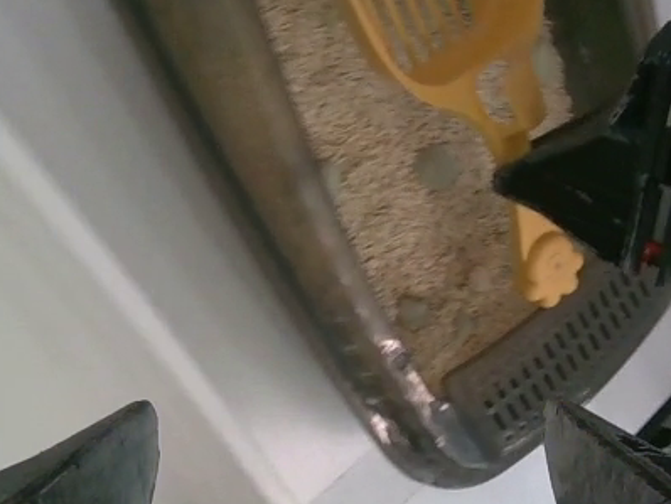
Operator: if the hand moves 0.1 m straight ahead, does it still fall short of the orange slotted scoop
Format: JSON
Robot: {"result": true}
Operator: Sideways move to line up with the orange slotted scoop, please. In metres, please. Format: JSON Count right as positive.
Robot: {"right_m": 0.028}
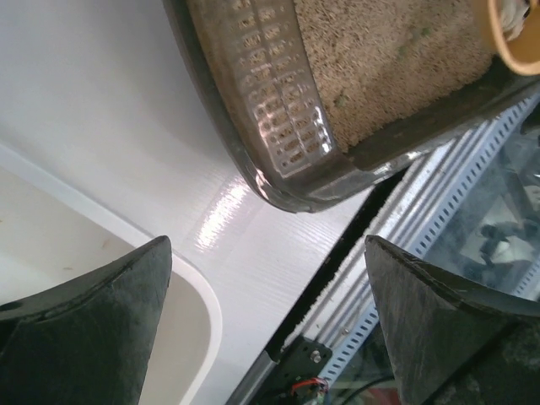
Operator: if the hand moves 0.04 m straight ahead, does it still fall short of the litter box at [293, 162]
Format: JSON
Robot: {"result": true}
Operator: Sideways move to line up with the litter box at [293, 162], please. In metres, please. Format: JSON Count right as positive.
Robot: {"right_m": 0.017}
